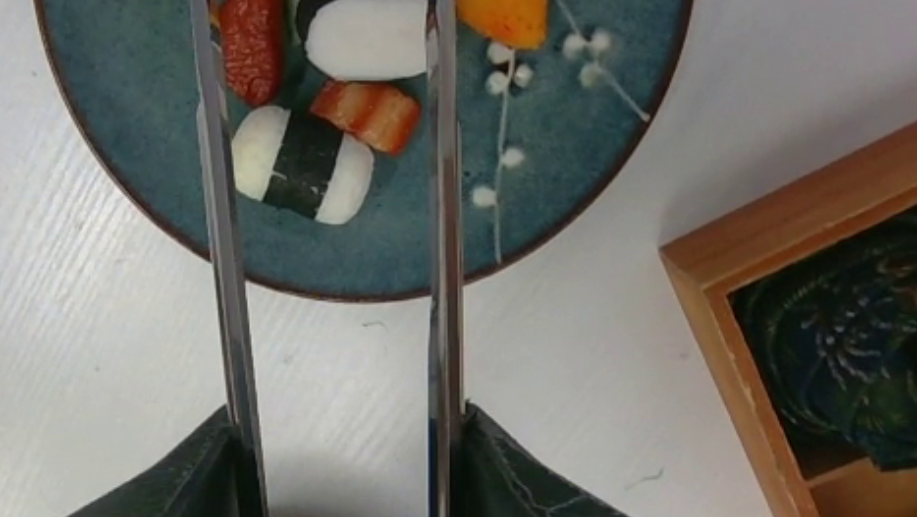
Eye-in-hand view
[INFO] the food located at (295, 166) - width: 3.2 cm
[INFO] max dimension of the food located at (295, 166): 4.7 cm
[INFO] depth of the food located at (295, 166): 25.0 cm
